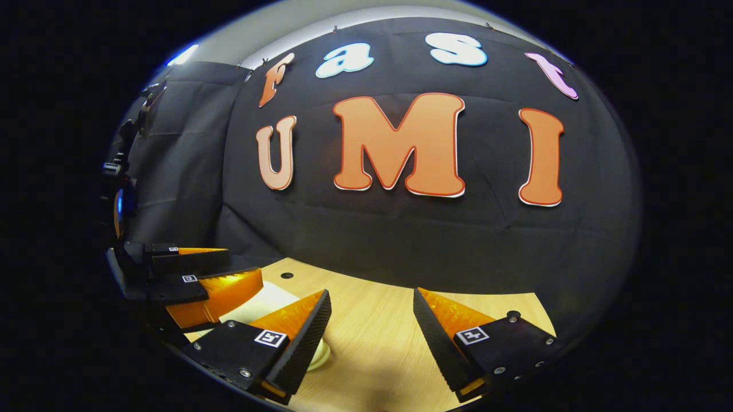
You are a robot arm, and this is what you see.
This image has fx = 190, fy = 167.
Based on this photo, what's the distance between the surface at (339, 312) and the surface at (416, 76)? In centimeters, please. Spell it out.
Eighty-three centimetres.

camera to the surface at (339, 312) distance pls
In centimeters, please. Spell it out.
Forty-seven centimetres.

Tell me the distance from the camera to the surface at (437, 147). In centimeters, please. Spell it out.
Forty-two centimetres.

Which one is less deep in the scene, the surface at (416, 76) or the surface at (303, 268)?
The surface at (416, 76).

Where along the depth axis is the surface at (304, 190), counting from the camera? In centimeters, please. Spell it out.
Sixty-one centimetres.

